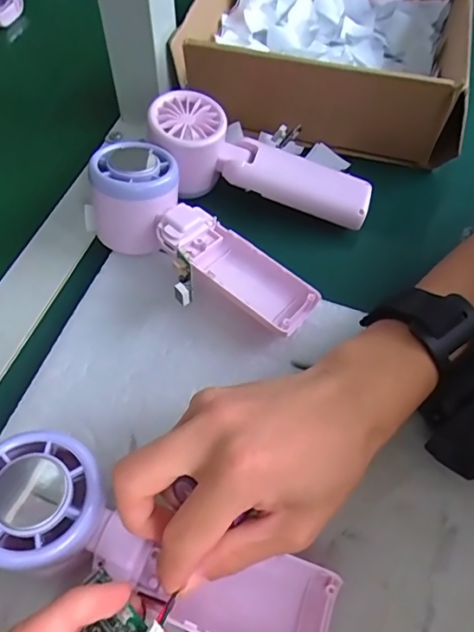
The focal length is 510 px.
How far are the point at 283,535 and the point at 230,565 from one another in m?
0.026

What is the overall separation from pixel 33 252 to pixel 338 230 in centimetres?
21.7

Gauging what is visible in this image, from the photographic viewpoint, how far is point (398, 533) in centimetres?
26.2

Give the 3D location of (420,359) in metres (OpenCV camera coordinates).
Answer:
(0.090, 0.021, 0.248)

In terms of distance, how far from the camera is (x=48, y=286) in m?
0.343

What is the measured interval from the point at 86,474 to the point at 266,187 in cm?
22.4

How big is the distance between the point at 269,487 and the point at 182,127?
0.810ft

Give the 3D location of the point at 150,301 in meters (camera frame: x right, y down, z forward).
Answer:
(-0.056, -0.009, 0.324)

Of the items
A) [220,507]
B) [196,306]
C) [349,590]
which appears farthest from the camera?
[196,306]

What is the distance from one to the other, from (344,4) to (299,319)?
33.3 centimetres

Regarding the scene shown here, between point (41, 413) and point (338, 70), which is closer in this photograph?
point (41, 413)

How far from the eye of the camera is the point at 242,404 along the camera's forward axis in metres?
0.215

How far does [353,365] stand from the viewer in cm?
25.2

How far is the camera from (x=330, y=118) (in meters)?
0.383

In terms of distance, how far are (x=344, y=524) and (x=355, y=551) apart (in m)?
0.014

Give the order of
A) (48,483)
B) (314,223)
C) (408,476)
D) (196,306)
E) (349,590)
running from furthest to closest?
(314,223) > (196,306) > (408,476) > (349,590) > (48,483)

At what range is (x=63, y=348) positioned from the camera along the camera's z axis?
30.5cm

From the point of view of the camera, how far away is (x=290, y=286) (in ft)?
1.059

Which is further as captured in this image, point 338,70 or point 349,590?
point 338,70

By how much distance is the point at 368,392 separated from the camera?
239 mm

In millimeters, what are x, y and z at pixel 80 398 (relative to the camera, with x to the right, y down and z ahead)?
(-89, 47, 290)

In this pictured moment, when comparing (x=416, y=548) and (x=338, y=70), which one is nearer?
(x=416, y=548)

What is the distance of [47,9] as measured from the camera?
1.989ft
